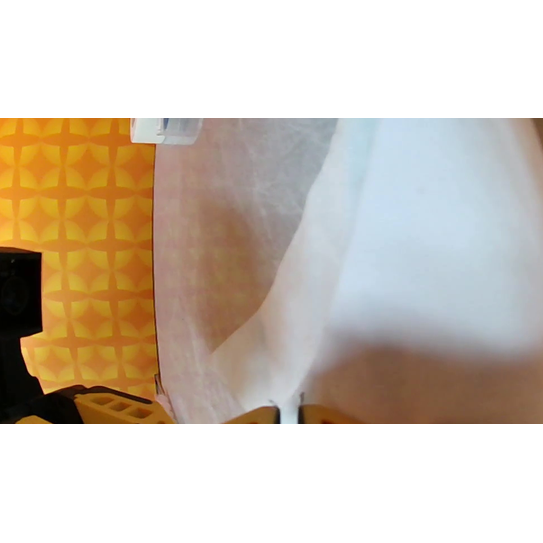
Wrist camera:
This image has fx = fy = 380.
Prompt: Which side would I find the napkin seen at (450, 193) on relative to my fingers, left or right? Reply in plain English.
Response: The napkin seen at (450, 193) lies to the gripper's right.

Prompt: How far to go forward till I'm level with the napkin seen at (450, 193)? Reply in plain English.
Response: The gripper's remaining advance to be level with the napkin seen at (450, 193) is 0.5 cm.

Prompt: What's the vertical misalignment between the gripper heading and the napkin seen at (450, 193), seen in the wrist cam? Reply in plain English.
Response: In the gripper's frame, the napkin seen at (450, 193) sits relative to its pointing line, up or down, at 5.8 cm up.

